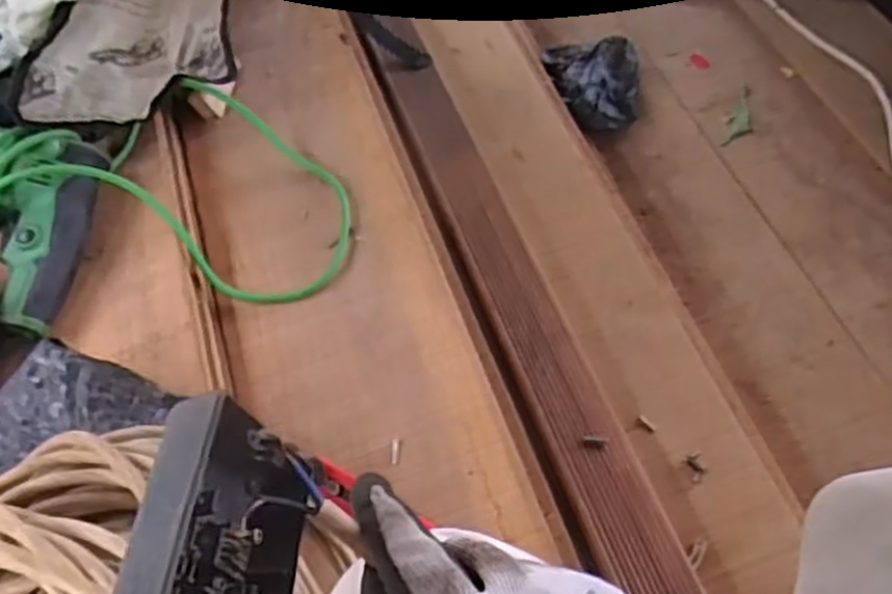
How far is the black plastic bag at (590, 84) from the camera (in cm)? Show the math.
Endpoints: (540, 60), (639, 60)
True span: about 14.1 cm
Apparent span = 639 - 540 = 99 px
Focal length: about 800 px
Depth = focal length * true span / apparent span = 800 * 14.1 / 99 = 113.9 cm
